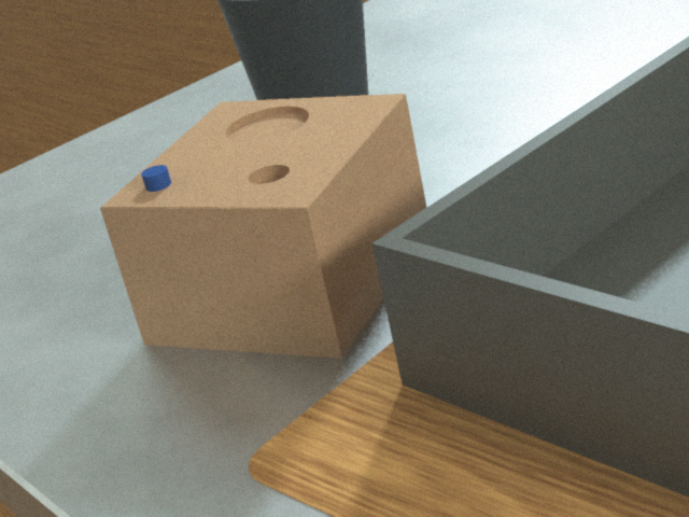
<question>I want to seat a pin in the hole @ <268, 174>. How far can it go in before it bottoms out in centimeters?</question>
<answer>0.6</answer>
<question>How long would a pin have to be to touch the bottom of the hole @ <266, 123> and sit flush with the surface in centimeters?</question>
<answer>0.4</answer>
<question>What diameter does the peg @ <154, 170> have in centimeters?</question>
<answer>1.1</answer>
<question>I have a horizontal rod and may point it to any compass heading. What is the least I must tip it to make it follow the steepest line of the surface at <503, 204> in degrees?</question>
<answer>90</answer>
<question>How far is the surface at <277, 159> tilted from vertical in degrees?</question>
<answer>89</answer>
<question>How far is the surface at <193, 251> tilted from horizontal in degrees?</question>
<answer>90</answer>
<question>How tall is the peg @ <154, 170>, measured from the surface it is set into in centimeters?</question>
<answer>0.7</answer>
